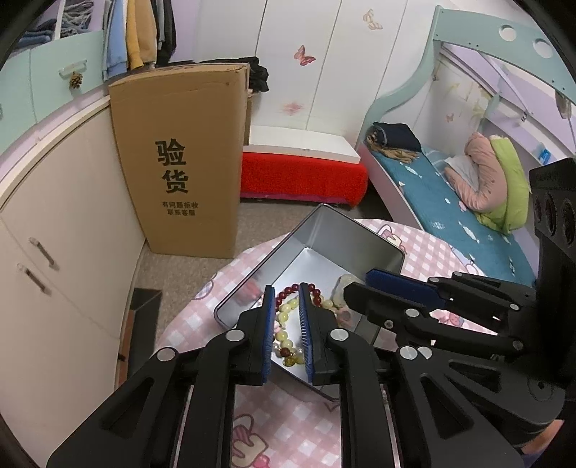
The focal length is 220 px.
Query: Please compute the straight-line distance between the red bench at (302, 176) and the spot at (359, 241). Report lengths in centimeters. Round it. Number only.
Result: 105
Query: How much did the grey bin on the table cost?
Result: Can't tell from the photo
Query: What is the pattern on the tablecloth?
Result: Pink and white checks with printed figures
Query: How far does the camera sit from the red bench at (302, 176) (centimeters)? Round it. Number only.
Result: 120
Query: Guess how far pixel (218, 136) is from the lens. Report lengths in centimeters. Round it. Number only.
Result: 62
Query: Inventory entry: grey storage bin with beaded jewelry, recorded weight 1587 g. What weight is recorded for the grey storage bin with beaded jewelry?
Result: The recorded weight is 1587 g.
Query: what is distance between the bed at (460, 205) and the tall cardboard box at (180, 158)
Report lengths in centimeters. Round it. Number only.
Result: 150
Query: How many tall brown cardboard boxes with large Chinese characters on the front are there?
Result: One
